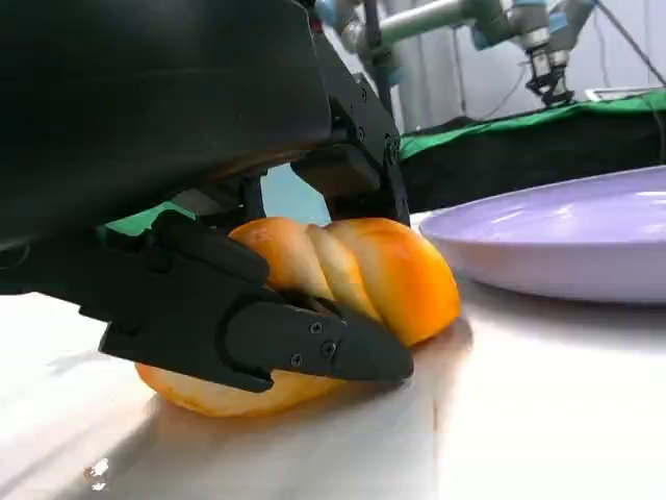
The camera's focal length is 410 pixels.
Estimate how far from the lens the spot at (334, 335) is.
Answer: That's 4 inches.
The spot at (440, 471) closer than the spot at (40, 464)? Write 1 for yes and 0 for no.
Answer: 1
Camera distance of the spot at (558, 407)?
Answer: Estimated at 4 inches.
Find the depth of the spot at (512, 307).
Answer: Looks like 7 inches.
